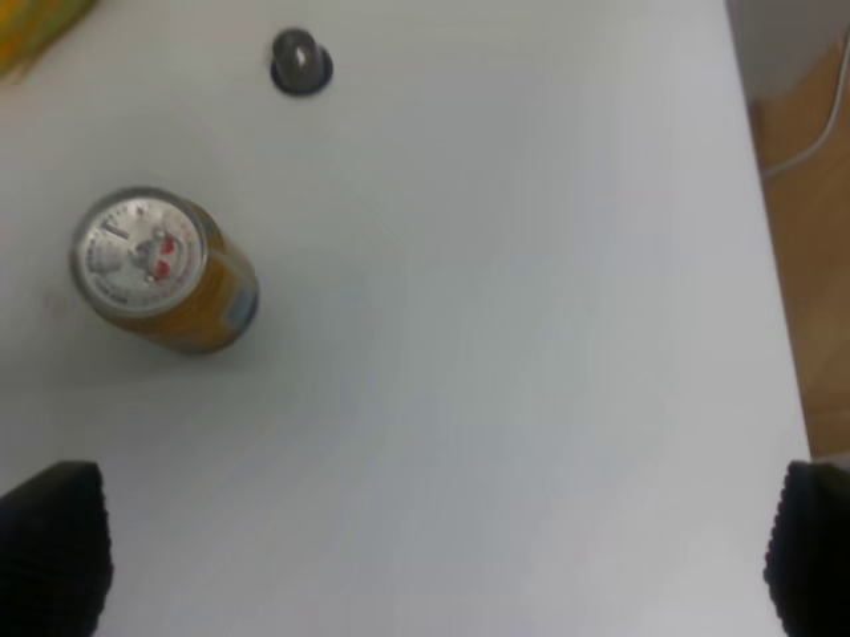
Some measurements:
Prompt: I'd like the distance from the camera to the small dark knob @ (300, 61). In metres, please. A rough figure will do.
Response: 0.45 metres.

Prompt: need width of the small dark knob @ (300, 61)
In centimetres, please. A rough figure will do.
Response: 4 centimetres.

